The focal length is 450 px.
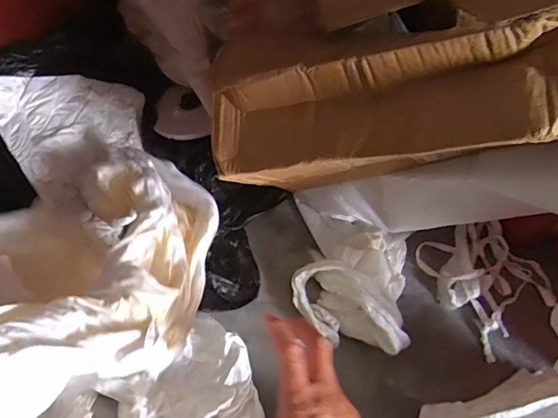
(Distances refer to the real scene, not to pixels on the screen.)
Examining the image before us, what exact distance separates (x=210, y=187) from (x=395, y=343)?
0.359m

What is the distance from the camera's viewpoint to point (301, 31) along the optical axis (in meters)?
0.525

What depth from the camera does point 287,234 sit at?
0.733m

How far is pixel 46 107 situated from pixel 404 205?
561 millimetres

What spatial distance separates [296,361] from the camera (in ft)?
1.288

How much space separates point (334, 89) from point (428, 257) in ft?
1.343

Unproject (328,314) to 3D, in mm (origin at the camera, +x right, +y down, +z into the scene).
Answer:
(69, 150, 655)

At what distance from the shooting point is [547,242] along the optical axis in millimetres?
754

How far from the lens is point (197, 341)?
616 millimetres

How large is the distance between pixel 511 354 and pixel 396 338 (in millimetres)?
203

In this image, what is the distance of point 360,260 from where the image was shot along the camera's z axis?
66.4 cm

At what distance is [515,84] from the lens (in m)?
0.375

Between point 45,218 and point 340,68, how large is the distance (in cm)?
39.7

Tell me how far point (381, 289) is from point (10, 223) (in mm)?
483

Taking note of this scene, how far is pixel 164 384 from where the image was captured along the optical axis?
0.582 meters

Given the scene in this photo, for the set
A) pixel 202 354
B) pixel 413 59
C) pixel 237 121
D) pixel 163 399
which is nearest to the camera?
pixel 413 59

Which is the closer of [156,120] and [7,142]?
[7,142]

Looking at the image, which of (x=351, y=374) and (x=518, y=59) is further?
(x=351, y=374)

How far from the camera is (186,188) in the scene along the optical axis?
0.597 metres

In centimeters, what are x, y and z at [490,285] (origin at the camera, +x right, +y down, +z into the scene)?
(32.1, 11.6, 72.7)

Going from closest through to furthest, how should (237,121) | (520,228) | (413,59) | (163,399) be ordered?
(413,59) → (237,121) → (163,399) → (520,228)

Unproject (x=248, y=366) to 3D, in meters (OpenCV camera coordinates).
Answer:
(-0.041, 0.205, 0.594)

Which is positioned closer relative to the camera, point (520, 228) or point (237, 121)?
point (237, 121)
